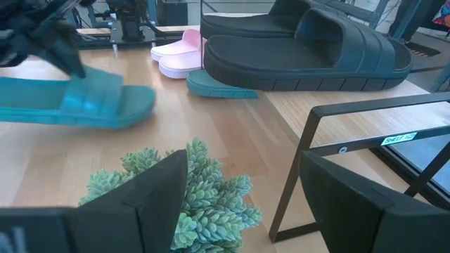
Do I correct left or right to get aligned with the plant at [216, 215]? Reply in plain English.
=> Easy: left.
Does the TCP fall short of the plant at [216, 215] after 0.4 inches along its heading? (yes/no)
=> Yes.
How far above or below the gripper's pointing line does the plant at [216, 215] sit in the in-hand camera? Reply in plain English.
=> A correction of 2.0 inches down.
